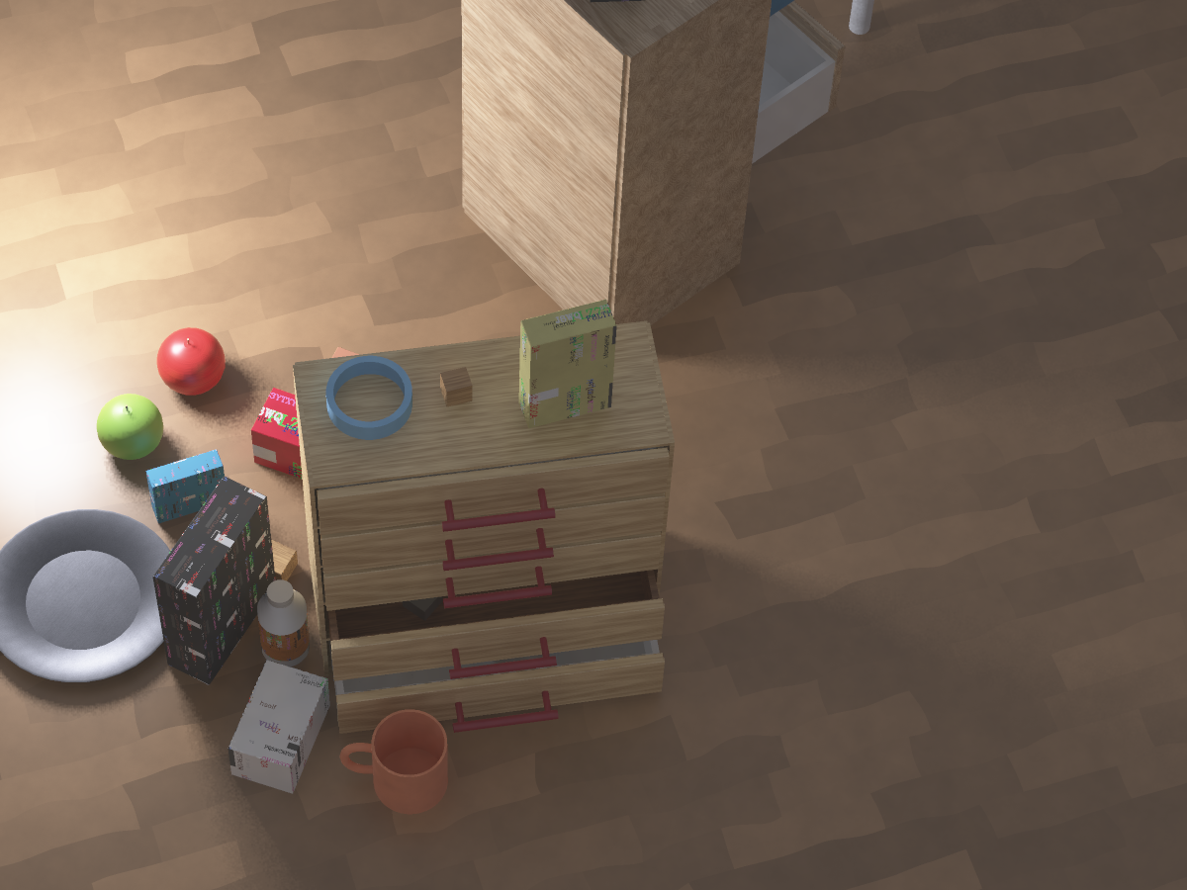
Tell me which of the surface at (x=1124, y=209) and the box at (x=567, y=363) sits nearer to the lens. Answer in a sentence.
When the surface at (x=1124, y=209) and the box at (x=567, y=363) are compared by distance to the camera, the closer is the box at (x=567, y=363).

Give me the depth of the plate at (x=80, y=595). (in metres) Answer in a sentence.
The depth of the plate at (x=80, y=595) is 3.78 metres.

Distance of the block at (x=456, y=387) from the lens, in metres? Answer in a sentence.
The z-distance from the camera to the block at (x=456, y=387) is 3.42 metres.

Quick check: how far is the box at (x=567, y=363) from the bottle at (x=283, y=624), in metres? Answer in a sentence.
The estimated distance from the bottle at (x=283, y=624) to the box at (x=567, y=363) is 0.54 metres.

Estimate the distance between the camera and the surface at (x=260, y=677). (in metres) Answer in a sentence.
In this image, the depth of the surface at (x=260, y=677) is roughly 3.66 metres.

